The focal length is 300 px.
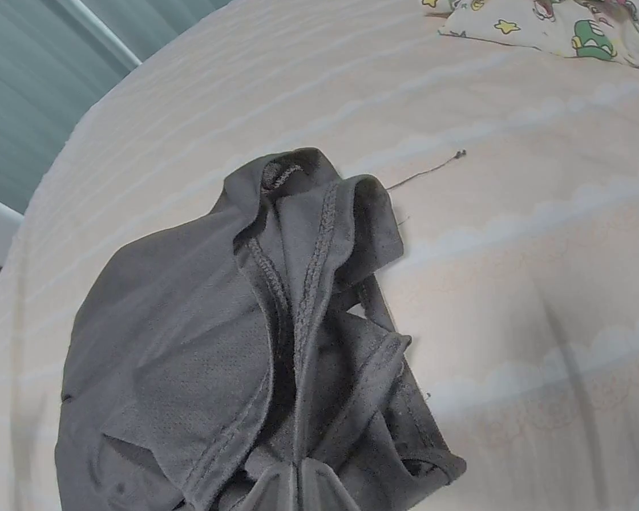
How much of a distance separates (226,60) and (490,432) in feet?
1.93

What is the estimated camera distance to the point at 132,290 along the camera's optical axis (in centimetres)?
20.1

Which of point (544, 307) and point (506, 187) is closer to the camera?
point (544, 307)

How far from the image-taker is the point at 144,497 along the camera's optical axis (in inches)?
4.45

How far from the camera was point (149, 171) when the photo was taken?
0.36 meters

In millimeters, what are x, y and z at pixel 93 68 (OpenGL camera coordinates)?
(-1081, 998, -1136)

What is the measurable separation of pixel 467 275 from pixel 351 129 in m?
0.15

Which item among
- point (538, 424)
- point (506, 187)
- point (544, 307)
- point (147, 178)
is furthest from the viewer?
point (147, 178)

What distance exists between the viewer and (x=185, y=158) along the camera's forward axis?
32.5 centimetres

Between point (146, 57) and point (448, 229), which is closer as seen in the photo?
point (448, 229)

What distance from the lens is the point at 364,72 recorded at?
0.27 meters

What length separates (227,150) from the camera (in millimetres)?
293

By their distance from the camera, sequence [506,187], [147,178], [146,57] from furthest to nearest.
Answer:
[146,57], [147,178], [506,187]

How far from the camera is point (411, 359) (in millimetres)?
134

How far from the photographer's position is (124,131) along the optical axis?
52.8 centimetres

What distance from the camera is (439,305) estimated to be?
14.3cm

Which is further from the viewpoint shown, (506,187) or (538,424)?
(506,187)

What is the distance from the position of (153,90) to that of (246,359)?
72.7 centimetres

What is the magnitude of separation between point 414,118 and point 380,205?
11.0cm

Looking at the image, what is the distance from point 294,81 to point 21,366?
55.0cm

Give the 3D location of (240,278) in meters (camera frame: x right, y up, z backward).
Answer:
(-0.044, -0.012, -0.160)

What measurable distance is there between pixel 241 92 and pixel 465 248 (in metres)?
0.34

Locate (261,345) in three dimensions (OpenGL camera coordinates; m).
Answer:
(-0.026, -0.041, -0.129)
